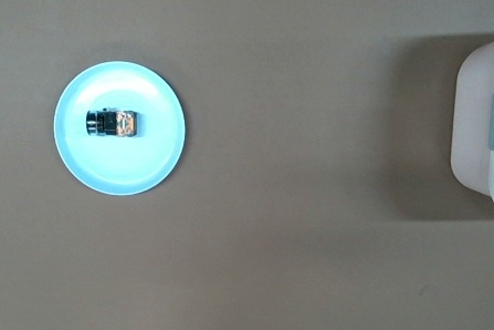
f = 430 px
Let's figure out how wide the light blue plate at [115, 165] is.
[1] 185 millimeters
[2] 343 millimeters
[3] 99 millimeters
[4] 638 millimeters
1
